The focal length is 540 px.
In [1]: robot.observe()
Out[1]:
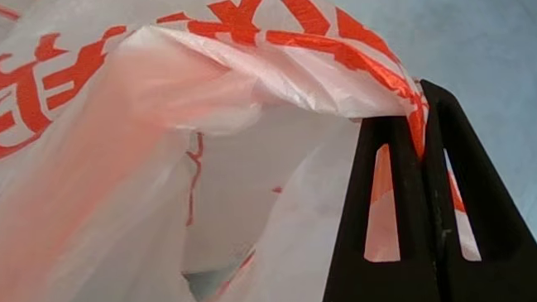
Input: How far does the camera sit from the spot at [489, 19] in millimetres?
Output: About 715 millimeters.
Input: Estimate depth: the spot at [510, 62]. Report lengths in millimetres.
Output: About 737 millimeters.
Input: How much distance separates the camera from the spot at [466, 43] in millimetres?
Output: About 704 millimeters.
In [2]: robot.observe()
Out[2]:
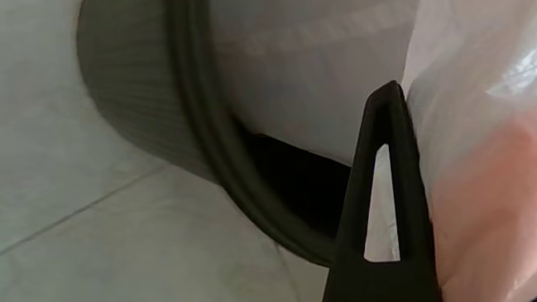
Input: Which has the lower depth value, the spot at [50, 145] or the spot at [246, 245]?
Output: The spot at [50, 145].
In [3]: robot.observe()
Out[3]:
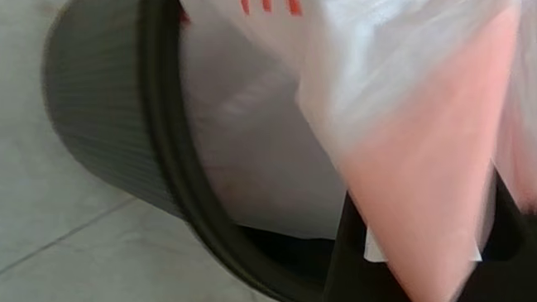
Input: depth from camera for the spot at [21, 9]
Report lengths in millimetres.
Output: About 423 millimeters.
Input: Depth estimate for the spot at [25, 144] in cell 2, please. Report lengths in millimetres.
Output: About 418 millimeters.
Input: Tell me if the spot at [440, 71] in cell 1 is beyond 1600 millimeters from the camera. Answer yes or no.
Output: No.
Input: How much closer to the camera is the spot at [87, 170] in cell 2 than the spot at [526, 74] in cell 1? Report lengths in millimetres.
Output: 313 millimeters.
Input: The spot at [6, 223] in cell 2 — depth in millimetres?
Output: About 419 millimeters.
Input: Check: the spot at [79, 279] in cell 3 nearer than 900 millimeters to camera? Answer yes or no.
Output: Yes.
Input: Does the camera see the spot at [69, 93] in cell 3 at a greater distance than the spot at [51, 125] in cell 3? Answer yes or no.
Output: No.
